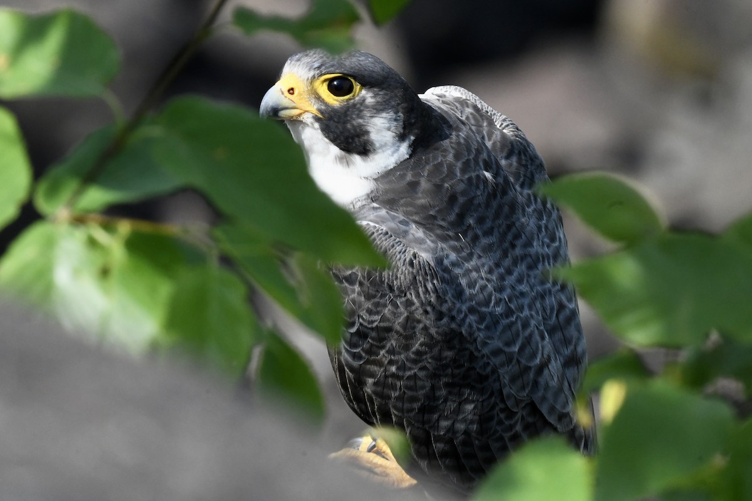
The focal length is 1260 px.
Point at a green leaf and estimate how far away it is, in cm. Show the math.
Pixel: (257, 178)
Edge pixels: (165, 110), (383, 263)
Size in the image = sqrt((383 - 165)^2 + (263 - 110)^2) = 266 px
True size: about 8.1 cm
Depth = focal length * true size / size in the image = 1260 * 8.1 / 266 = 38.4 cm
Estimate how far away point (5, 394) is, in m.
0.38
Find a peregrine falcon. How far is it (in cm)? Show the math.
Pixel: (443, 270)
Edge pixels: (360, 53), (510, 450)
Size in the image = sqrt((510 - 360)^2 + (450 - 53)^2) = 424 px
True size: about 25.8 cm
Depth = focal length * true size / size in the image = 1260 * 25.8 / 424 = 76.7 cm
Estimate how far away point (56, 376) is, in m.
0.38
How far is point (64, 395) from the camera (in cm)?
37.9
